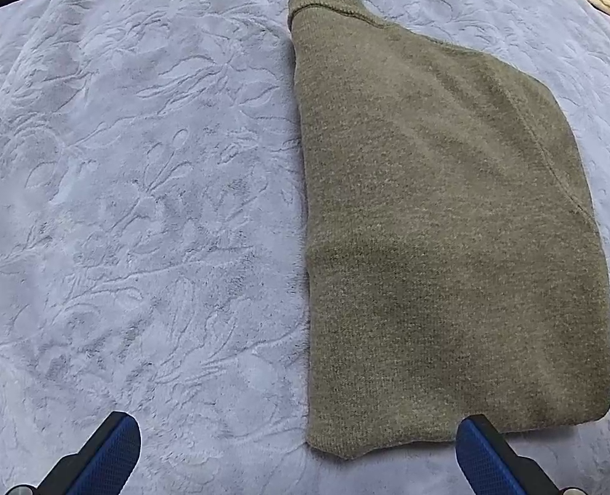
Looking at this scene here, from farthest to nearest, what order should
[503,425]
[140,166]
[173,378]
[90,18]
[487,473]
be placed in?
[90,18] > [140,166] > [173,378] > [503,425] > [487,473]

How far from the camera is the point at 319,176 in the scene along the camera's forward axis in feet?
0.645

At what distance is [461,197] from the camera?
193 mm

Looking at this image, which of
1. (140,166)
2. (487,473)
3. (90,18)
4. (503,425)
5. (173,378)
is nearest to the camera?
(487,473)

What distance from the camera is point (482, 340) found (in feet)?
0.564

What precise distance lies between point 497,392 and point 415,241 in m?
0.089

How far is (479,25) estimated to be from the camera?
0.957 feet

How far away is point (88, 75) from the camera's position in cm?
26.0

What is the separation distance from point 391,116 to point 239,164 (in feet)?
0.326

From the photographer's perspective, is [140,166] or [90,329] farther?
[140,166]

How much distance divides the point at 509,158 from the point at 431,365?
13.8cm

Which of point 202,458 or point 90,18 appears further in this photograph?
point 90,18

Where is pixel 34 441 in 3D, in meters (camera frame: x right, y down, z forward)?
(-0.177, 0.118, 0.175)

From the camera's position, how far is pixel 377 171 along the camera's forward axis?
0.187 metres

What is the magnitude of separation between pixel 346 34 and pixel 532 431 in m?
0.276

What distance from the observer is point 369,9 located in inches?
11.35

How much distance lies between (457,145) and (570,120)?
174mm

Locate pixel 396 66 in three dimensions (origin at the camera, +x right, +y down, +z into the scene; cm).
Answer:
(5.8, -11.8, 22.0)

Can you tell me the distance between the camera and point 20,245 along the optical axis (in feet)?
0.724

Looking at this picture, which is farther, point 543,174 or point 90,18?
point 90,18

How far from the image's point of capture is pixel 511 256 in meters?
0.184

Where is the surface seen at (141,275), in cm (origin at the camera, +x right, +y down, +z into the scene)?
(-9.9, 1.5, 21.5)

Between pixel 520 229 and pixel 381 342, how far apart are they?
0.103 m
